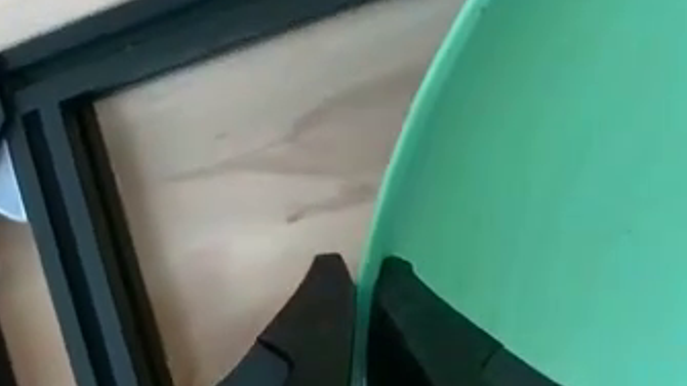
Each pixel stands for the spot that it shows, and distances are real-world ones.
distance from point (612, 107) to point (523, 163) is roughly 2.0 centimeters
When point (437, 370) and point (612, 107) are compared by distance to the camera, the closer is point (437, 370).
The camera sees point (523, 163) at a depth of 12.8 centimeters.
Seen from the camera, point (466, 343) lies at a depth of 7.8 centimeters.
